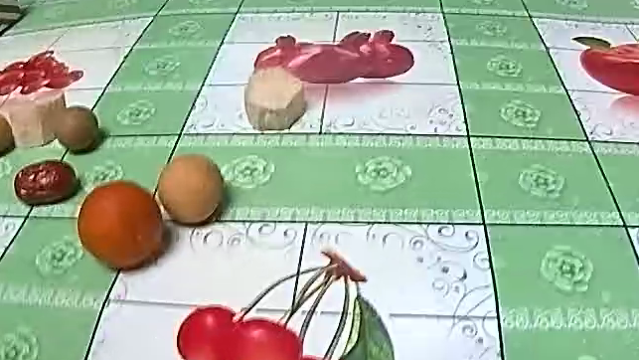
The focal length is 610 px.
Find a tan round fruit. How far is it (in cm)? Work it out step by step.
Position in the image: (192, 181)
Edges: (190, 154), (190, 224)
Span in pixels = 224 - 154 = 70 px
True span: about 2.9 cm
Depth = focal length * true span / span in pixels = 610 * 2.9 / 70 = 25.3 cm
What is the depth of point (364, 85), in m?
0.333
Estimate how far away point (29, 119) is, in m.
0.298
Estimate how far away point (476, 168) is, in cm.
28.1
